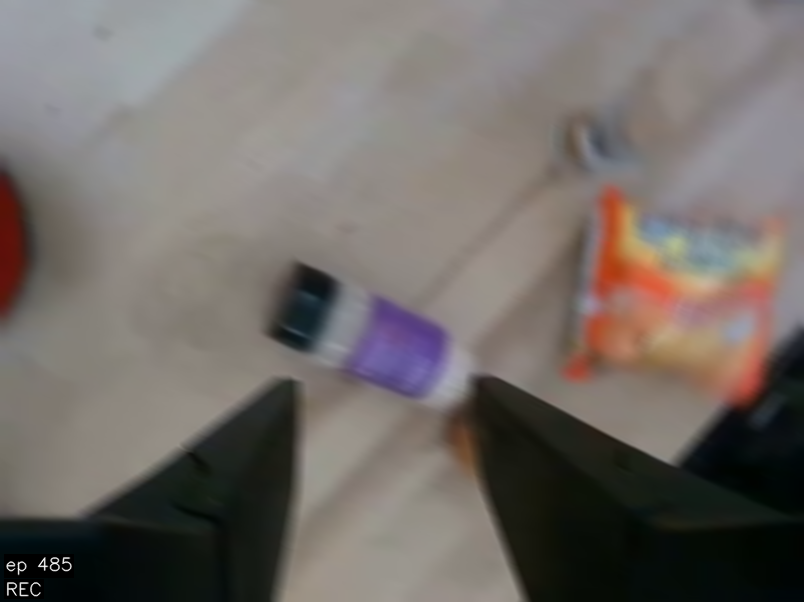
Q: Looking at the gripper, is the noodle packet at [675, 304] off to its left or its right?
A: right
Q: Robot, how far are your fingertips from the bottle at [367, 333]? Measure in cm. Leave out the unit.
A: 17.7
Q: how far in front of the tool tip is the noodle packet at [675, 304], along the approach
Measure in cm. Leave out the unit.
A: 20.4
